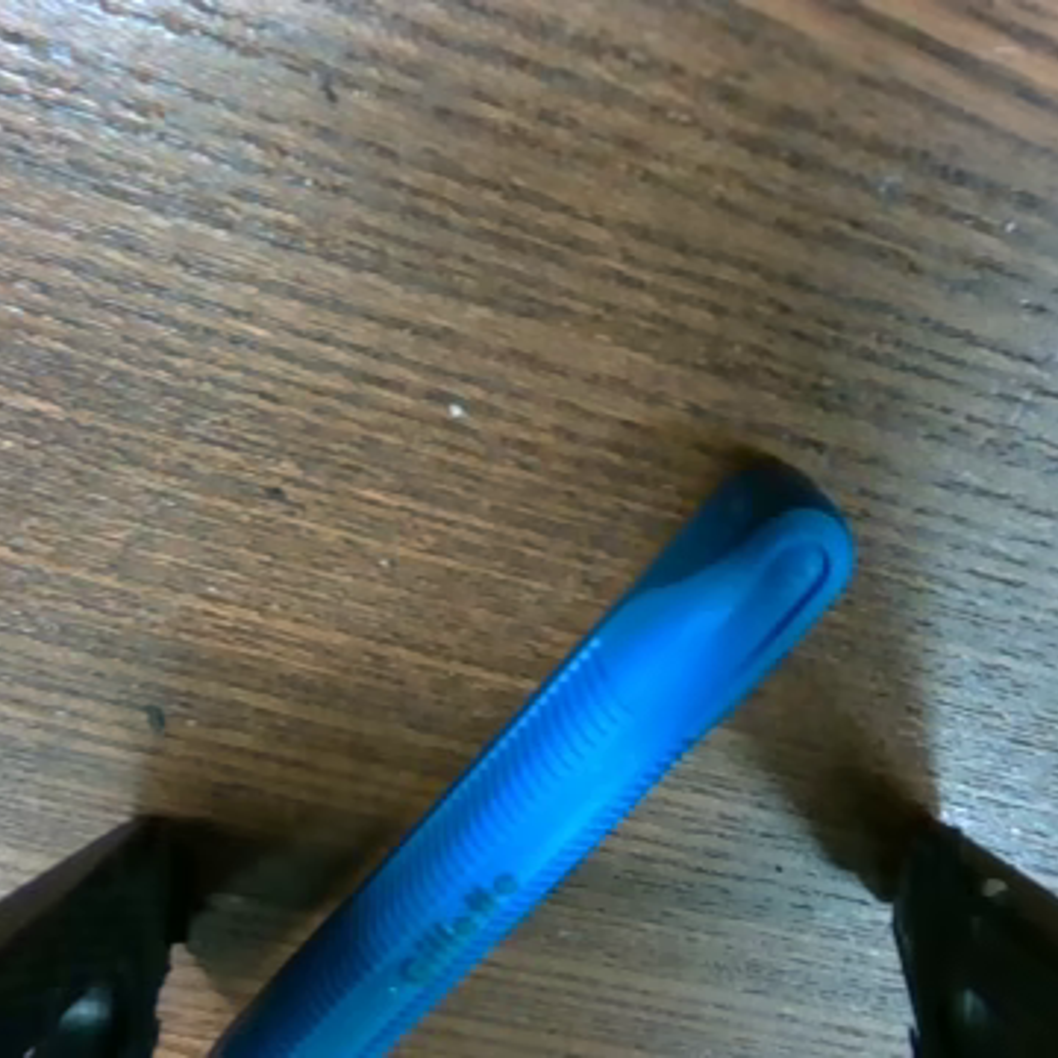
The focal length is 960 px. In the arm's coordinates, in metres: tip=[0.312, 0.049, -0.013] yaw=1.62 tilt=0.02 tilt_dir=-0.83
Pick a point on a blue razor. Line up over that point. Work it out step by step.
Blue razor: at (753, 571)
Where the gripper would land: (532, 856)
Gap right in the image ≈ 0.016 m
Gap up in the image ≈ 0.040 m
Image right, in the arm's axes = (cos(yaw), sin(yaw)) = (cos(1.62), sin(1.62)) = (-0.049, 0.999)
Image up, in the arm's axes = (-sin(yaw), cos(yaw)) = (-0.999, -0.049)
Move = gap right * image right + gap up * image up = 0.016 * (-0.049, 0.999) + 0.040 * (-0.999, -0.049) = (-0.041, 0.014) m
Target = tip + move = (0.312, 0.049) + (-0.041, 0.014) = (0.271, 0.063) m
Length of the move = sqrt((-0.041)^2 + 0.014^2) = 0.043 m
Lined up before the move (within 0.02 m)? 0.043 >= 0.02, so no
